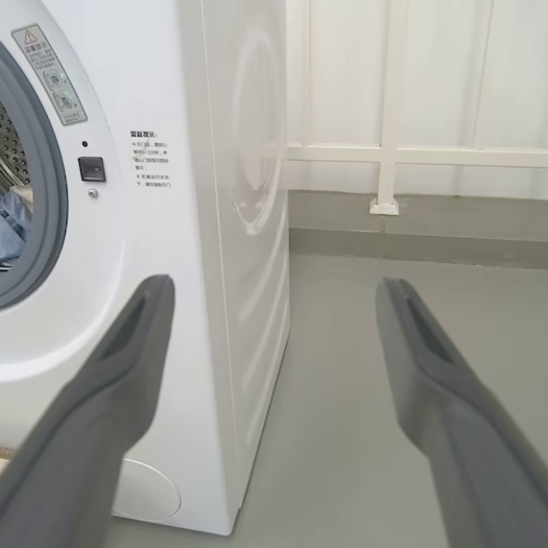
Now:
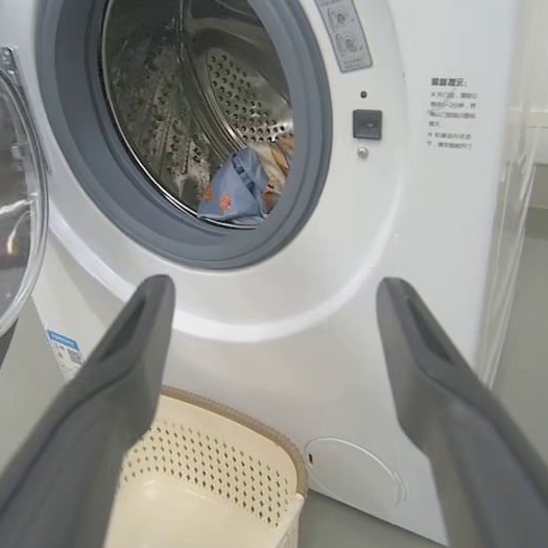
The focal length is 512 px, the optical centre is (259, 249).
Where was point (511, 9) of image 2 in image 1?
[177, 78]
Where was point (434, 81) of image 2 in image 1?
[132, 134]
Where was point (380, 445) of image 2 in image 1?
[155, 455]
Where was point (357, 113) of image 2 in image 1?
[82, 159]
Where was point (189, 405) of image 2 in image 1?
out of view
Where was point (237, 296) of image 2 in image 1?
[4, 337]
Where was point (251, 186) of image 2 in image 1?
[17, 228]
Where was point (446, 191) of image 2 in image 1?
[159, 223]
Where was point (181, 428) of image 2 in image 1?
out of view
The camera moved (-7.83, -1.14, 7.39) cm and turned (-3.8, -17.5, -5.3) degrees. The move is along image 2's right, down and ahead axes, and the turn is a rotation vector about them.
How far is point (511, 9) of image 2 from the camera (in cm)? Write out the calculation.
In image 1: (177, 78)
Lens distortion: small
With the camera's turn undone = (177, 78) rotated by (3.8, 17.5, 5.3) degrees = (353, 39)
Disparity in x = 353 - 511 = -158 px
Pixels from centre = 353 - 259 = 94 px
Depth = (focal length * move right - pixels from centre * move ahead) / disparity = (512 * (-7.83) - 94 * 7.39) / (-158) = (-4008.96 - 694.66) / (-158) = -4703.62 / (-158) = 29.8 cm
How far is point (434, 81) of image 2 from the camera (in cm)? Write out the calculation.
In image 1: (132, 134)
Lens distortion: small
With the camera's turn undone = (132, 134) rotated by (3.8, 17.5, 5.3) degrees = (303, 97)
Disparity in x = 303 - 434 = -131 px
Pixels from centre = 303 - 259 = 44 px
Depth = (focal length * move right - pixels from centre * move ahead) / disparity = (512 * (-7.83) - 44 * 7.39) / (-131) = (-4008.96 - 325.16) / (-131) = -4334.12 / (-131) = 33.1 cm
